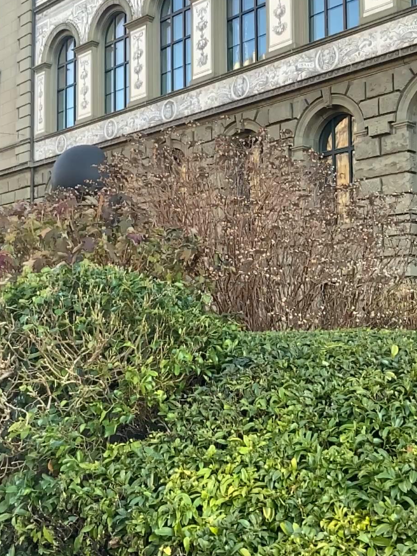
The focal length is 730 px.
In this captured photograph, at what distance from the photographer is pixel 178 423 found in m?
3.84

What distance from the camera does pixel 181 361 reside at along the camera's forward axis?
428cm

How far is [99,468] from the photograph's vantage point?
3.67 meters

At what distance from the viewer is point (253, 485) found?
10.2 ft

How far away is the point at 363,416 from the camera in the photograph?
328 cm

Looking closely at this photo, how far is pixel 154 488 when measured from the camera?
3383mm

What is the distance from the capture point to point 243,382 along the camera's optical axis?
403 cm

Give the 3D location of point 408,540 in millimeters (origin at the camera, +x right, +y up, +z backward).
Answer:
(684, -896, -2520)

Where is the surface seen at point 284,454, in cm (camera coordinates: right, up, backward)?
(33, -77, -323)

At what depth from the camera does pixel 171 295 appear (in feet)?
15.3

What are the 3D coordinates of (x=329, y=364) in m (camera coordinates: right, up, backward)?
(0.65, -0.47, -3.93)

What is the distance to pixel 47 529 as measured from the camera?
3673 mm
